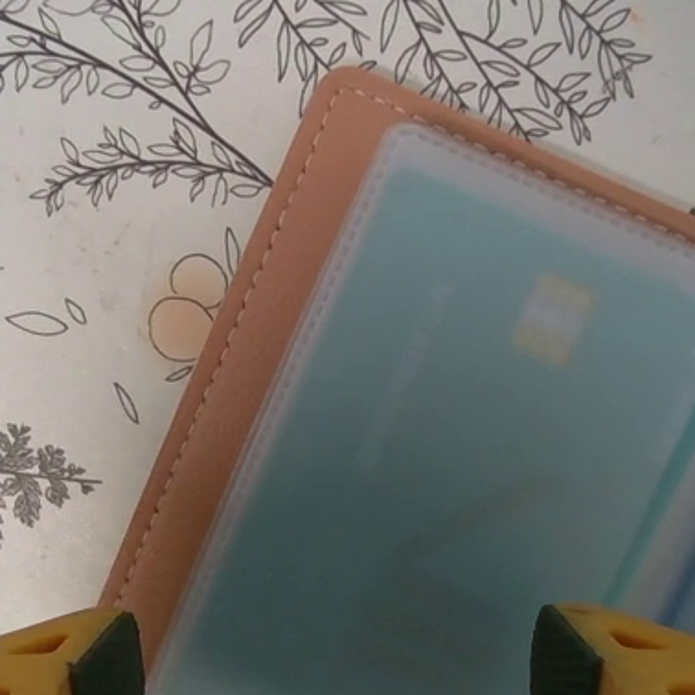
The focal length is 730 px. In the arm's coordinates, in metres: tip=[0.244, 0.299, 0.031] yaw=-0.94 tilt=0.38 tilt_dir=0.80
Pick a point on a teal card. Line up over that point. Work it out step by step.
Teal card: pixel (478, 471)
Going straight down, the gripper lands at: (342, 610)
Error right in the picture ≈ 0.019 m
Error up in the picture ≈ 0.021 m
Picture right, in the arm's axes = (cos(yaw), sin(yaw)) = (cos(-0.94), sin(-0.94)) = (0.590, -0.808)
Picture up, in the arm's axes = (-sin(yaw), cos(yaw)) = (0.808, 0.590)
Move = error right * picture right + error up * picture up = 0.019 * (0.590, -0.808) + 0.021 * (0.808, 0.590) = (0.028, -0.003) m
New position = tip + move = (0.244, 0.299) + (0.028, -0.003) = (0.272, 0.296) m
Length of the move = sqrt(0.028^2 + (-0.003)^2) = 0.028 m
Lined up to begin with (within 0.02 m)? 0.028 >= 0.02, so no
